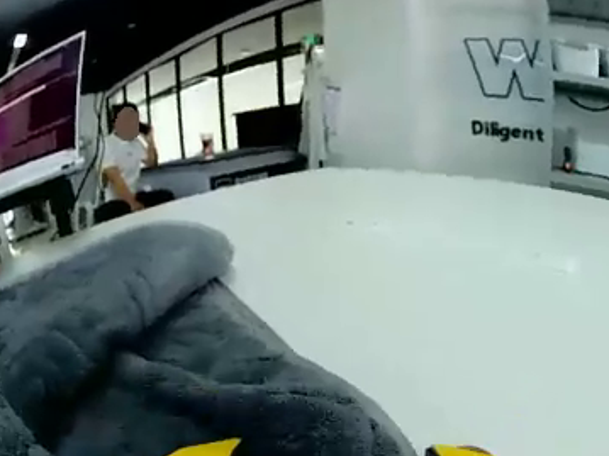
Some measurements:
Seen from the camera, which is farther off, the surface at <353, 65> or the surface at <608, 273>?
The surface at <353, 65>
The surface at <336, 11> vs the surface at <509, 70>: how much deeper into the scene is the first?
0.42 m
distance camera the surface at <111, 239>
0.22 m
